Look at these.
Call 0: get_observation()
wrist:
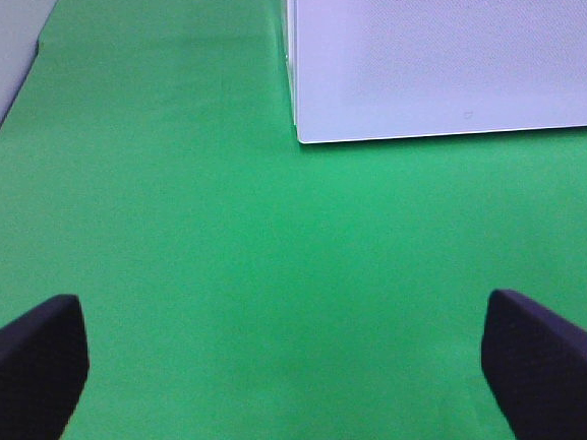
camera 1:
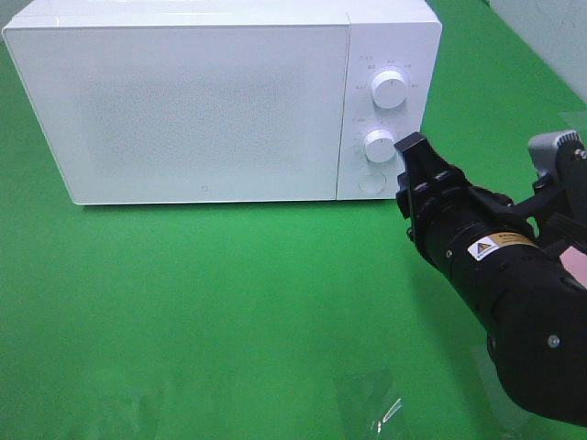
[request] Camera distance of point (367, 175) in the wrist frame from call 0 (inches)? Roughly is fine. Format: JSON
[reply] {"estimate_in": 20}
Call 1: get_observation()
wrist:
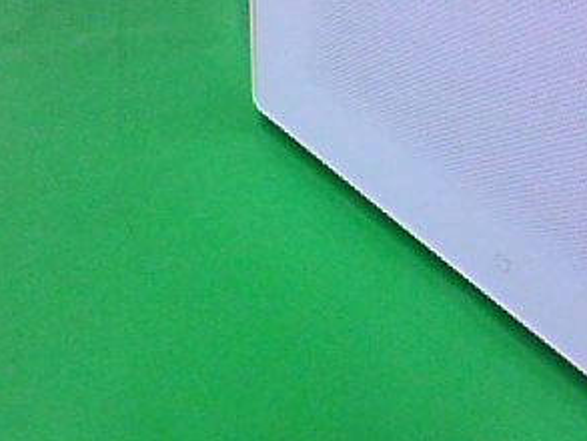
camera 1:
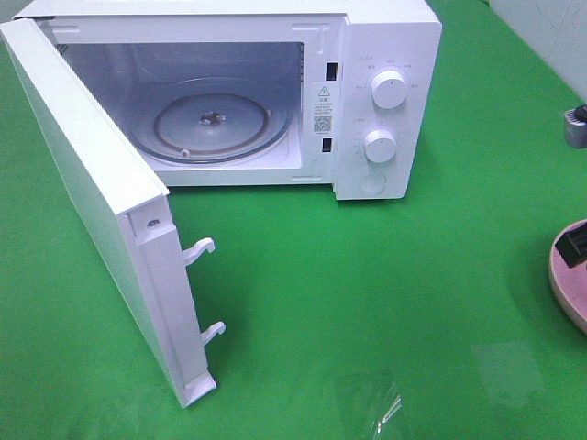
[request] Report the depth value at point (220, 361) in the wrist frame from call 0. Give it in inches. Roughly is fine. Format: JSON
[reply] {"estimate_in": 16}
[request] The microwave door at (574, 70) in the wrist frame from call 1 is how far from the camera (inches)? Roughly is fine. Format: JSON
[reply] {"estimate_in": 14}
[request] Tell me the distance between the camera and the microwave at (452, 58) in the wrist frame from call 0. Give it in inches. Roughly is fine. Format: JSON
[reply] {"estimate_in": 18}
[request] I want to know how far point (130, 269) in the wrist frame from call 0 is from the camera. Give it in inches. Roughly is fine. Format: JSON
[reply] {"estimate_in": 18}
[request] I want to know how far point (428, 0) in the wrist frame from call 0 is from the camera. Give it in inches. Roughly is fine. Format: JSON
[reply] {"estimate_in": 16}
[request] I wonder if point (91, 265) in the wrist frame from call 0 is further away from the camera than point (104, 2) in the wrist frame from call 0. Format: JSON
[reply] {"estimate": false}
